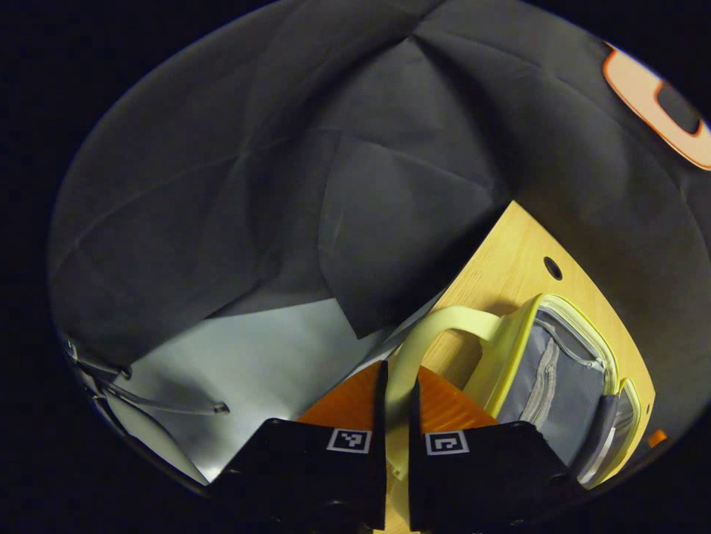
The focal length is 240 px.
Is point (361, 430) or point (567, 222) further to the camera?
point (567, 222)

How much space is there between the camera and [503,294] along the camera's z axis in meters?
0.285

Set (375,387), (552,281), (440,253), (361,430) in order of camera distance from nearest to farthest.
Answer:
(361,430), (375,387), (552,281), (440,253)

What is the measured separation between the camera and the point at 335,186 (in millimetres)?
570

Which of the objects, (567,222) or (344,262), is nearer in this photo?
(567,222)

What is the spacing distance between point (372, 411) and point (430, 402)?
3.1 cm

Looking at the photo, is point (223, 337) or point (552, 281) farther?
point (223, 337)

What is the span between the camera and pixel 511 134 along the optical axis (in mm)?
352

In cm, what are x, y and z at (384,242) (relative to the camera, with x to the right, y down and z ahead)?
(8.1, -7.9, 67.3)

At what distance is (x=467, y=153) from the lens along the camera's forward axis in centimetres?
45.3

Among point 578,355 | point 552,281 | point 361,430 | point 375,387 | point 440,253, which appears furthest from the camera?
point 440,253

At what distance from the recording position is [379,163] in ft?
1.705

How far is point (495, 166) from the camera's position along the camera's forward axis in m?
0.438

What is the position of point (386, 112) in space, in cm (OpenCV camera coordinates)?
(5.0, -39.2, 42.2)

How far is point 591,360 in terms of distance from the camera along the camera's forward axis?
7.39 inches

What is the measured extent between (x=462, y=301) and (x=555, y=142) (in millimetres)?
432

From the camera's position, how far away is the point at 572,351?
19.6 cm

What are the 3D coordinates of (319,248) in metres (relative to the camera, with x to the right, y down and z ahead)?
(-0.111, -0.063, 0.720)

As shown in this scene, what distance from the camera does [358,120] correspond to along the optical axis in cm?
43.5

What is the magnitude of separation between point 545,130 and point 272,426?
0.599 meters

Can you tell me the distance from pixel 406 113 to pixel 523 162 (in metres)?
0.291

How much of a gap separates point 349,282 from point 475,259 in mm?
531

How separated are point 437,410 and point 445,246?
24.37 inches
